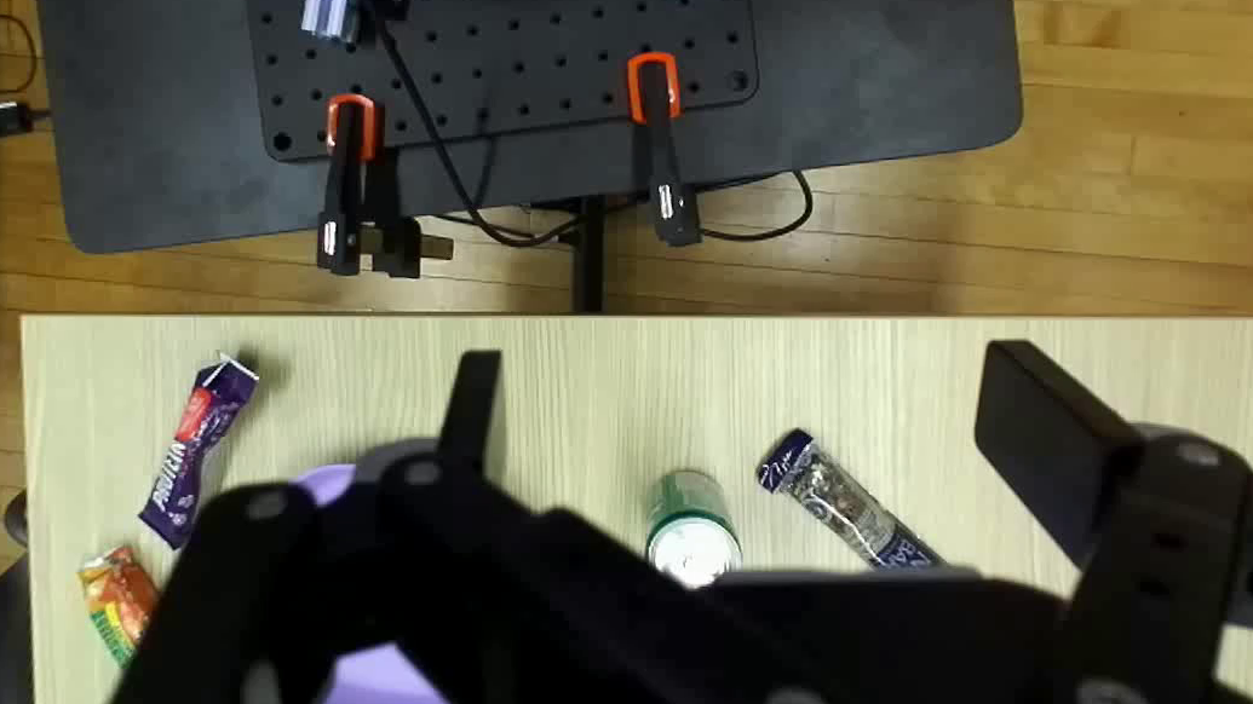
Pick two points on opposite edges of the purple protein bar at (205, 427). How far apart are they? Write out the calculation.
Real size ≈ 13.9 cm
Endpoints: (158, 533), (235, 361)
Apparent size = √((235 − 158)² + (533 − 361)²) = 188 px
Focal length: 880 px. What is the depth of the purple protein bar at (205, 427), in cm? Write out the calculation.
Depth = focal length × real size ÷ apparent size = 880 × 13.9 ÷ 188 = 65.1 cm
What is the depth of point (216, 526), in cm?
10.3
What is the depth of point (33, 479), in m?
0.660
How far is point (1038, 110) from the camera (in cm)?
124.7
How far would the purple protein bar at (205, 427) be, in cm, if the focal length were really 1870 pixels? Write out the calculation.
Depth = focal length × real size ÷ apparent size = 1870 × 13.9 ÷ 188 = 138.3 cm
